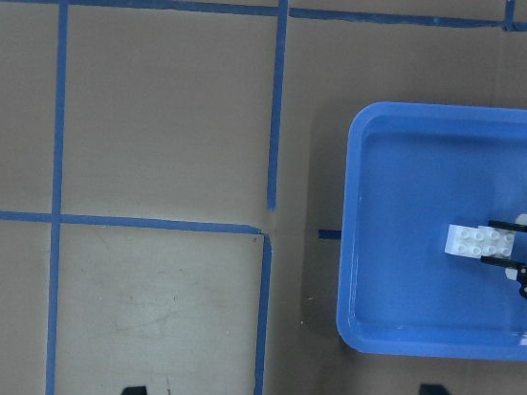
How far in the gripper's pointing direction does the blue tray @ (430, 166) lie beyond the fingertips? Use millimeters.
347mm

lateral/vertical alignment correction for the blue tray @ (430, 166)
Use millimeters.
right: 185mm, up: 91mm

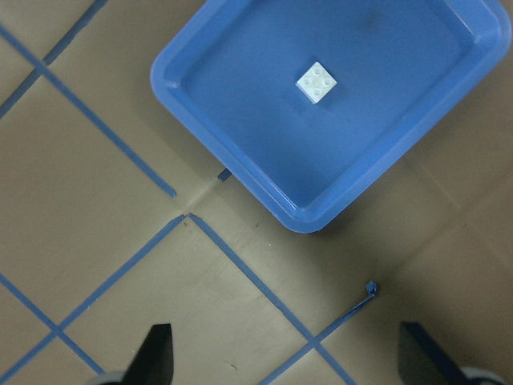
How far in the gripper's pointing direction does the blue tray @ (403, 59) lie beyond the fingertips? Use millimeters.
296mm

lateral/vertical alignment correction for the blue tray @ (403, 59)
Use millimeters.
right: 154mm, up: 182mm

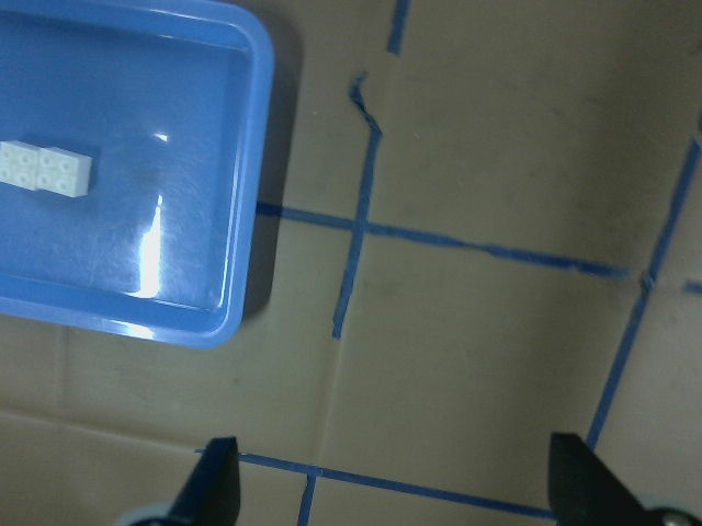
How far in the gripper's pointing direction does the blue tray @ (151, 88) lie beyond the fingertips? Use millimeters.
260mm

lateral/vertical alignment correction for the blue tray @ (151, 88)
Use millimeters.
left: 171mm, up: 168mm

